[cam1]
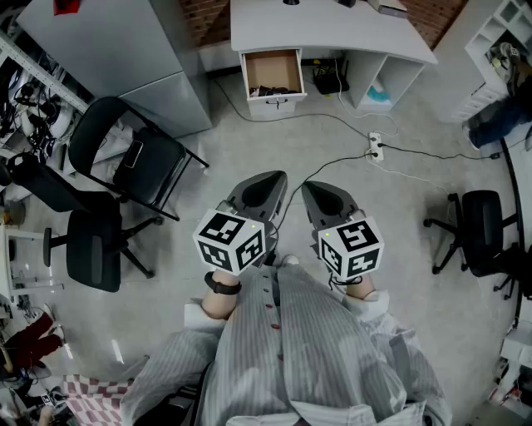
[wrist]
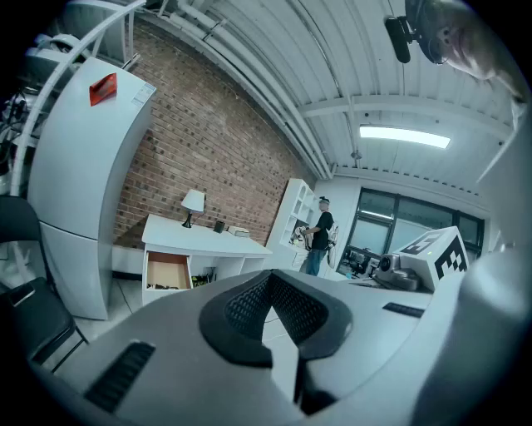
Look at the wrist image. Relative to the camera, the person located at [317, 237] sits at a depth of 2.2 m.
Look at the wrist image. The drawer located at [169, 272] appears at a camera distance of 0.7 m.
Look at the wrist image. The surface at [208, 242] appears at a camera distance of 1.0 m.
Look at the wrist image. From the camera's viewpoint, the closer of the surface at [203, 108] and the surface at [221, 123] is the surface at [203, 108].
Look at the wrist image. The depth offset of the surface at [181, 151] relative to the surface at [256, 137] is -0.6 m.
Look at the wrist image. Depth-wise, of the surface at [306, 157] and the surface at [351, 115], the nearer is the surface at [351, 115].
